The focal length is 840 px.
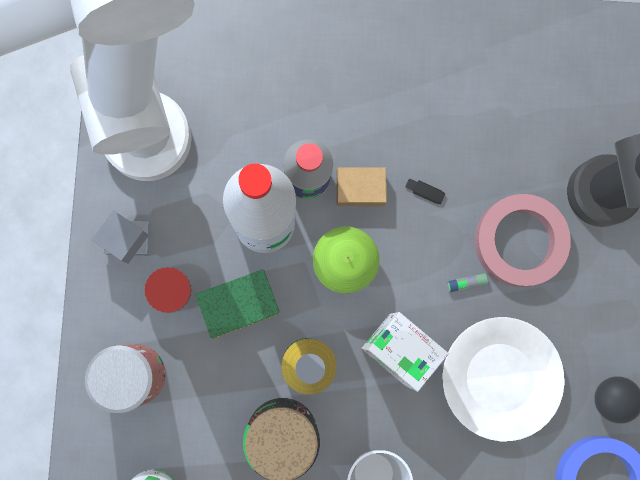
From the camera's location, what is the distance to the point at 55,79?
6.312 ft

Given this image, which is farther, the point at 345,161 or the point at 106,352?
the point at 345,161

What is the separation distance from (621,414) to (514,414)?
125mm

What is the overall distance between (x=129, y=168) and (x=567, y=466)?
643 millimetres

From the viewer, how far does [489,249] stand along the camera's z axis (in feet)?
3.425

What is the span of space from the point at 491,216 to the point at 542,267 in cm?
8.9

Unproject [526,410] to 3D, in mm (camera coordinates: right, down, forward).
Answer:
(255, 211, 1039)

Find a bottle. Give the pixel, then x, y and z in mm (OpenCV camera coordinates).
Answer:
(308, 168), at (-13, -80, 938)

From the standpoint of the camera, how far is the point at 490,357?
1.049 metres

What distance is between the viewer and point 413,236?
1067 millimetres

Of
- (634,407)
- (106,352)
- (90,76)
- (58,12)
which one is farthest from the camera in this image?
(634,407)

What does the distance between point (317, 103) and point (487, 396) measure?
1.402 ft

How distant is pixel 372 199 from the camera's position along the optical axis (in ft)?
3.404

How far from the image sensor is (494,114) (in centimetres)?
108.8

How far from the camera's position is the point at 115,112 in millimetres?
831

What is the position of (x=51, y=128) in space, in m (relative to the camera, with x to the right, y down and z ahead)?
(-0.610, -0.253, 1.911)

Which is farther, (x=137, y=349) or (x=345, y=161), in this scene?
(x=345, y=161)

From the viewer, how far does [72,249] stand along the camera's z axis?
1.050m
